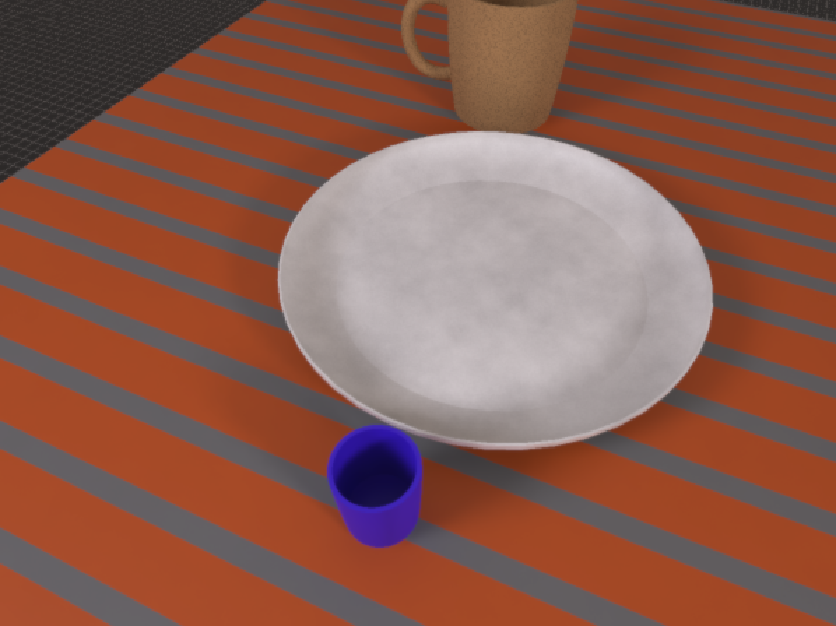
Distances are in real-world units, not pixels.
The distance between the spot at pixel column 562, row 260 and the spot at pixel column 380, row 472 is 16.9 cm.
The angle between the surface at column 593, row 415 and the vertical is 66 degrees.
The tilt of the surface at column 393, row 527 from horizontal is 87 degrees.
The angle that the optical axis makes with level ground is 50 degrees.
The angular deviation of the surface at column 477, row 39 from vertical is 2 degrees.
